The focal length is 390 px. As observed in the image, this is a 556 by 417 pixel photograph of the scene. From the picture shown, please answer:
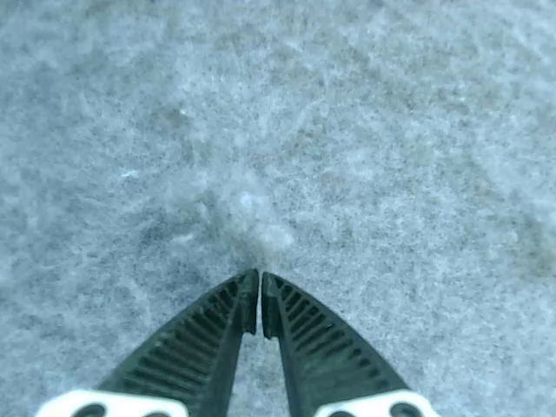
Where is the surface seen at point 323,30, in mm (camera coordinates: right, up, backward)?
(13, 67, -147)

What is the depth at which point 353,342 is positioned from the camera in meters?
0.093

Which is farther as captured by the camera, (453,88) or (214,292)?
(453,88)

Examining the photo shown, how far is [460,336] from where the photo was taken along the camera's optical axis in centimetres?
13.3

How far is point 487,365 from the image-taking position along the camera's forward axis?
0.434ft

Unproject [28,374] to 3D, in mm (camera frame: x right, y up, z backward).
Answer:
(-85, -54, -127)

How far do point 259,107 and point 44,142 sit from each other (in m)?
0.076

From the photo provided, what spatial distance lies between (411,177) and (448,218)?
1.9 cm

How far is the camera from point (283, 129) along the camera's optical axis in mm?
141

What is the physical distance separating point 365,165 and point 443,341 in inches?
2.60

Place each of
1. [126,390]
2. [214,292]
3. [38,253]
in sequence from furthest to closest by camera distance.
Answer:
[38,253]
[214,292]
[126,390]

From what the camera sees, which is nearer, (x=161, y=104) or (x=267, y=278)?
(x=267, y=278)

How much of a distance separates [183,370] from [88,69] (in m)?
0.115

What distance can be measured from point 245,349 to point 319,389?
5.6cm

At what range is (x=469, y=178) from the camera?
0.463 ft

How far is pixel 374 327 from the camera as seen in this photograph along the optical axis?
0.437 feet

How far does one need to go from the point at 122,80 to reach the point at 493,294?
15.1 centimetres

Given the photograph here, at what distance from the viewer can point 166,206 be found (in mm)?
136

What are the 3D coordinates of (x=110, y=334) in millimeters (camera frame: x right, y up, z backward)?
(-58, -41, -129)

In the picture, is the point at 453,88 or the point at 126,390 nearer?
the point at 126,390

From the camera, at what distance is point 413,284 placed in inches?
5.33

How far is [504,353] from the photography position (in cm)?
13.3

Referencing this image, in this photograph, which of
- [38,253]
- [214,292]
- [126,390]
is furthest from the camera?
[38,253]
